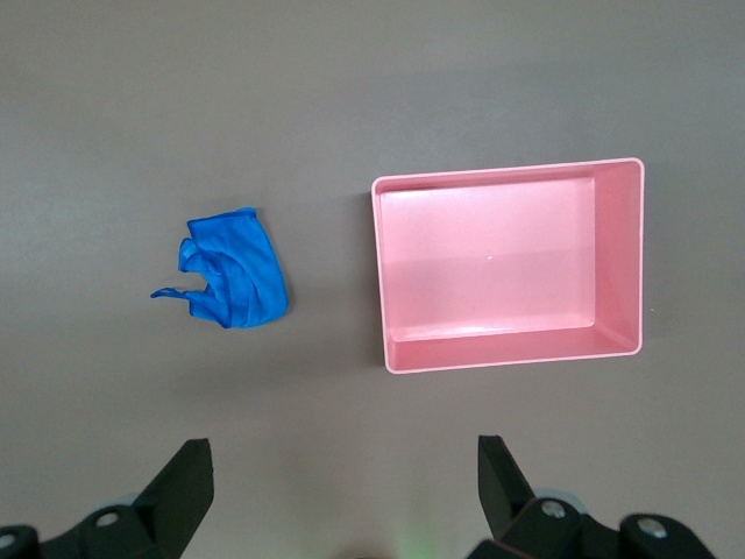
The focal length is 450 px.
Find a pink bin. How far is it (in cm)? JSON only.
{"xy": [508, 264], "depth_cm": 64.5}
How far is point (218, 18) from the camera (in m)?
0.595
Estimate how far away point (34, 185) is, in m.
0.629
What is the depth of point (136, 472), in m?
0.697
